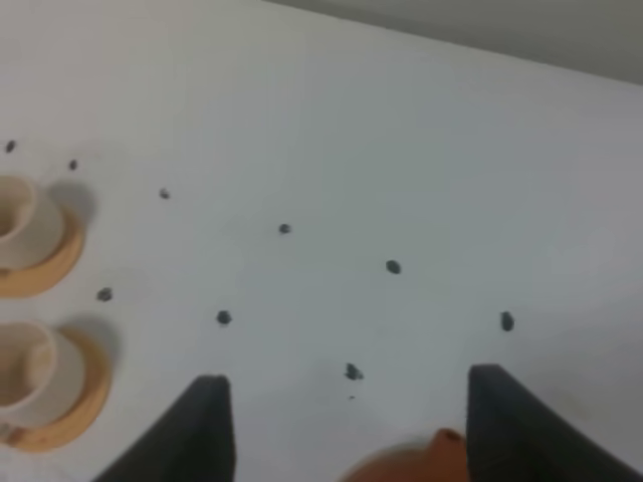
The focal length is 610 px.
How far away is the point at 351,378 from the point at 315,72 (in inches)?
9.34

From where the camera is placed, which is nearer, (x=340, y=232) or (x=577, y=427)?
(x=577, y=427)

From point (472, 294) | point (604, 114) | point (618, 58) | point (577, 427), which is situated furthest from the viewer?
point (618, 58)

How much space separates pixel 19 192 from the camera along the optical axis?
404 millimetres

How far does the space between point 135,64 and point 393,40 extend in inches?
8.11

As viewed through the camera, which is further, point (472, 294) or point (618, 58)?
point (618, 58)

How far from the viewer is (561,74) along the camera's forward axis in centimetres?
43.0

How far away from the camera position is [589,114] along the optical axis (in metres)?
0.411

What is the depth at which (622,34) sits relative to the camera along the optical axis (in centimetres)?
44.3

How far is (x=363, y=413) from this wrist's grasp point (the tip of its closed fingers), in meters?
0.223

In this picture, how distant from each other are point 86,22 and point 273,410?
380 mm

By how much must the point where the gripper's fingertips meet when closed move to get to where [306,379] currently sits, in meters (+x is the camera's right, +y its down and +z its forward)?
(-0.012, 0.048, 0.228)

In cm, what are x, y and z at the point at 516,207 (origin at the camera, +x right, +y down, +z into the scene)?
(12.1, -2.2, 38.5)

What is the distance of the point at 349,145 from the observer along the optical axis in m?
0.426

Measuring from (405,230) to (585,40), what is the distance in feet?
0.698

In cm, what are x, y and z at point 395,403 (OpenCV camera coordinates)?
(3.9, 8.7, 33.4)

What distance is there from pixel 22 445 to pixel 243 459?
0.413 ft

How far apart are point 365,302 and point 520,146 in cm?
15.1

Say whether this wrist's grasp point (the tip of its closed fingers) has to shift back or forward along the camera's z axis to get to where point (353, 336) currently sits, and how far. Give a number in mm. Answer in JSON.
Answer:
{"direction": "forward", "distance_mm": 237}

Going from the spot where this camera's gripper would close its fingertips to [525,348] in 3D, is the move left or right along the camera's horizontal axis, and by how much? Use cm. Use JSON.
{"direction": "right", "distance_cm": 10.9}

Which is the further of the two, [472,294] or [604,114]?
[604,114]

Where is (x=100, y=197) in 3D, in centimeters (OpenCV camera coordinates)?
(-15.6, -3.2, 43.2)

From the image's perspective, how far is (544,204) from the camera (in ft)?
1.259

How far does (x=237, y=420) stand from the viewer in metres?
0.342

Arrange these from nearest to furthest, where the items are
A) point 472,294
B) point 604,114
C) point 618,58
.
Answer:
point 472,294 < point 604,114 < point 618,58

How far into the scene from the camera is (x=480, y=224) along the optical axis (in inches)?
15.05

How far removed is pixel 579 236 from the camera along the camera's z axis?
0.370 meters
